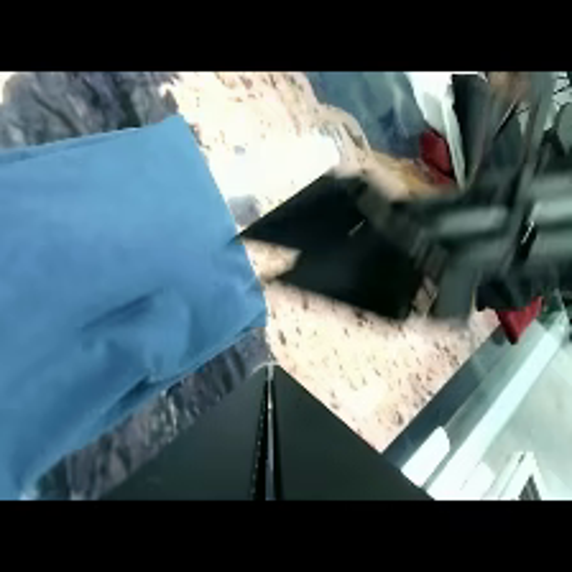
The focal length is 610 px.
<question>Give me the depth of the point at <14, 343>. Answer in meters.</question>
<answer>approx. 0.40 meters</answer>
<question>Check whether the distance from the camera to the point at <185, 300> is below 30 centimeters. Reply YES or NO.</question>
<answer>NO</answer>
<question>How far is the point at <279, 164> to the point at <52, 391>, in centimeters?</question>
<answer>approx. 35 centimeters</answer>
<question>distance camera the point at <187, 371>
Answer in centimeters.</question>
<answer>approx. 50 centimeters</answer>
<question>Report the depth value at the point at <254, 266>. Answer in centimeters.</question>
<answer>approx. 58 centimeters</answer>
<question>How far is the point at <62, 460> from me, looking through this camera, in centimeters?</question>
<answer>approx. 42 centimeters</answer>
